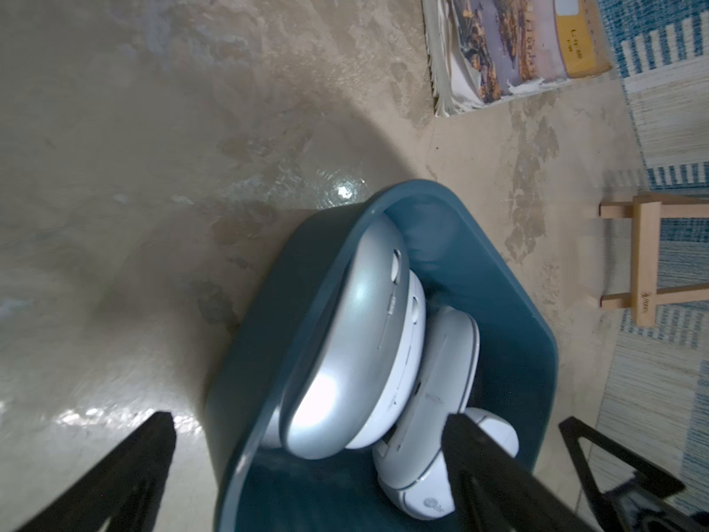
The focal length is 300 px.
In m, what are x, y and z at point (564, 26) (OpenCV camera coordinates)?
(0.194, -0.211, 0.305)

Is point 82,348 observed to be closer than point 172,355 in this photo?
Yes

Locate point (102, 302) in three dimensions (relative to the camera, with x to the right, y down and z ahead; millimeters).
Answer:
(-99, 14, 105)

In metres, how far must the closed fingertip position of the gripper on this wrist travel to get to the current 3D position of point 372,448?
0.118

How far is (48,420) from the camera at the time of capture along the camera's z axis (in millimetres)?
98

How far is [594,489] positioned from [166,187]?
370 mm

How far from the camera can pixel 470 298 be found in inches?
8.10

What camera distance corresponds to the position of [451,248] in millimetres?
168

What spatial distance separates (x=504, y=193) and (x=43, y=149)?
32.9cm

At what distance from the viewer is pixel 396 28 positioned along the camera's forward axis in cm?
19.0

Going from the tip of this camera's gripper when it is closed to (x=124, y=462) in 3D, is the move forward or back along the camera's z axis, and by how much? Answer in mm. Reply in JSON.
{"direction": "back", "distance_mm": 30}

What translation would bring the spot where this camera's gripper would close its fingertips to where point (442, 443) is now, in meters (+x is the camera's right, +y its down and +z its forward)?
(0.042, 0.007, 0.009)

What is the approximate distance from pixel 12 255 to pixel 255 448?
103mm

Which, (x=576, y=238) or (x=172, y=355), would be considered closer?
(x=172, y=355)

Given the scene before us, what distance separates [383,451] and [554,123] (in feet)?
1.192

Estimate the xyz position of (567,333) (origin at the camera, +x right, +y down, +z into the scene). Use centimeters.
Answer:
(29.5, 8.8, 47.0)

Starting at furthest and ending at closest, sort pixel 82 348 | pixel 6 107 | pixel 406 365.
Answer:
1. pixel 406 365
2. pixel 82 348
3. pixel 6 107

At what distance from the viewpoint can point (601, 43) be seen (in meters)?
0.347

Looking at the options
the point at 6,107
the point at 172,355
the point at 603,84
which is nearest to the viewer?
the point at 6,107

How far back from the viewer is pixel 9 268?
0.283ft

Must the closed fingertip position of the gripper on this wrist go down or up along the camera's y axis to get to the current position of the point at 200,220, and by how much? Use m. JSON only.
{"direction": "up", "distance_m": 0.067}

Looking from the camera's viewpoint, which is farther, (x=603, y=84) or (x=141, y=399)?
(x=603, y=84)

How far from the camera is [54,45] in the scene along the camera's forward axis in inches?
3.42

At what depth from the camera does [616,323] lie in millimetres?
643

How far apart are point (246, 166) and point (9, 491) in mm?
148

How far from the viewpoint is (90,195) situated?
3.88 inches

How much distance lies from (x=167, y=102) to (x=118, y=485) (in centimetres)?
12.3
